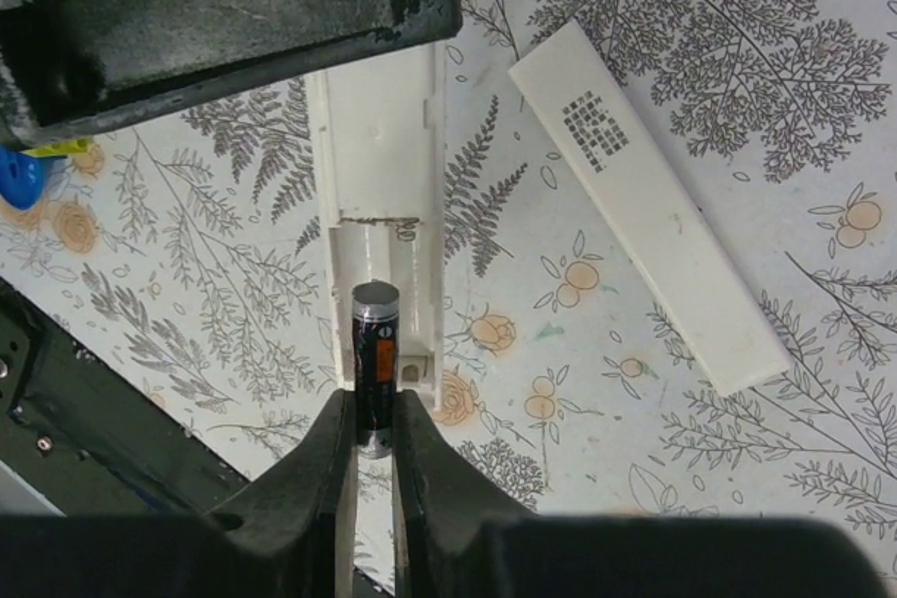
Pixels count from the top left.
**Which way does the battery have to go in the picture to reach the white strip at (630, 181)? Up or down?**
up

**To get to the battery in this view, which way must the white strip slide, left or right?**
left

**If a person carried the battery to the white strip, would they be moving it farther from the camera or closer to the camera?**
farther

